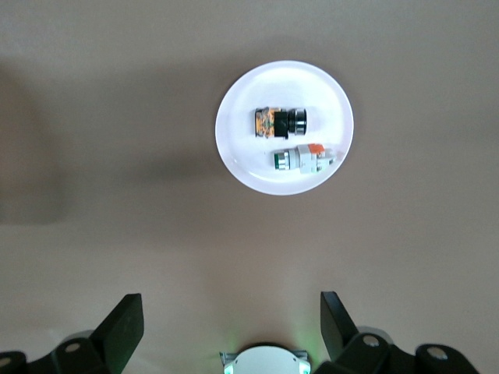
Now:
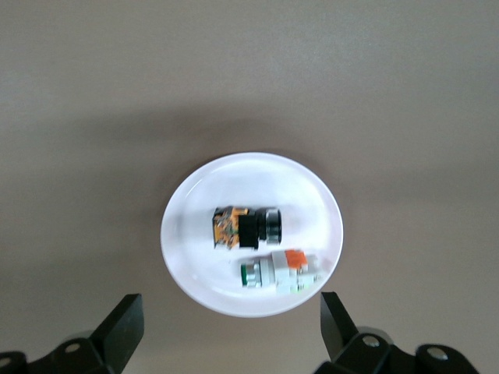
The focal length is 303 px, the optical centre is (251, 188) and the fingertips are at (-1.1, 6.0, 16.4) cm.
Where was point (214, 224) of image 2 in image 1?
[255, 118]
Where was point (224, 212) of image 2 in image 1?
[263, 110]
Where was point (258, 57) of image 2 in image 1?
out of view
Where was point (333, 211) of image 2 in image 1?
[347, 112]
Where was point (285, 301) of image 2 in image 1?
[307, 182]
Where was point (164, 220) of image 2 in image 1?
[218, 116]
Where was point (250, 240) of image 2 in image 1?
[282, 131]
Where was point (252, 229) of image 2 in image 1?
[284, 122]
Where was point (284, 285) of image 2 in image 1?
[307, 166]
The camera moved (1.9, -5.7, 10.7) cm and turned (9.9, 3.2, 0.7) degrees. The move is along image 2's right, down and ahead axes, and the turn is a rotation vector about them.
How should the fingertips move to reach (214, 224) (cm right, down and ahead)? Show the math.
In image 1: (255, 118)
Lens distortion: small
Corrected for the turn = (255, 118) rotated by (-9.9, -3.2, -0.7) degrees = (238, 172)
Parallax in y = 172 - 224 = -52 px
Pixels from centre = 172 - 188 = -16 px
Depth = (focal length * move down - pixels from centre * move ahead) / parallax = (303 * (-5.7) - (-16) * 10.7) / (-52) = (-1727.1 - (-171.2)) / (-52) = -1555.9 / (-52) = 29.9 cm
Right of the camera = (x - centre x) * depth / focal length = (214 - 251) * 29.9 / 303 = -3.7 cm
Down from the camera = (y - centre y) * depth / focal length = (224 - 188) * 29.9 / 303 = 3.6 cm
Offset = (right, down, depth) - fingertips = (-3.7, 3.6, 29.9) - (-1.1, 6.0, 16.4) = (-2.6, -2.4, 13.5) cm
Between the fingers? no
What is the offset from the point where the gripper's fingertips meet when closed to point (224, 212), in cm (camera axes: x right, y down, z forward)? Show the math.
In image 1: (263, 110)
Lens distortion: small
Corrected for the turn = (263, 110) rotated by (-9.9, -3.2, -0.7) degrees = (245, 164)
Parallax in y = 164 - 212 = -48 px
Pixels from centre = 164 - 188 = -24 px
Depth = (focal length * move down - pixels from centre * move ahead) / parallax = (303 * (-5.7) - (-24) * 10.7) / (-48) = (-1727.1 - (-256.8)) / (-48) = -1470.3 / (-48) = 30.6 cm
Right of the camera = (x - centre x) * depth / focal length = (224 - 251) * 30.6 / 303 = -2.7 cm
Down from the camera = (y - centre y) * depth / focal length = (212 - 188) * 30.6 / 303 = 2.4 cm
Offset = (right, down, depth) - fingertips = (-2.7, 2.4, 30.6) - (-1.1, 6.0, 16.4) = (-1.6, -3.6, 14.2) cm
Between the fingers? no
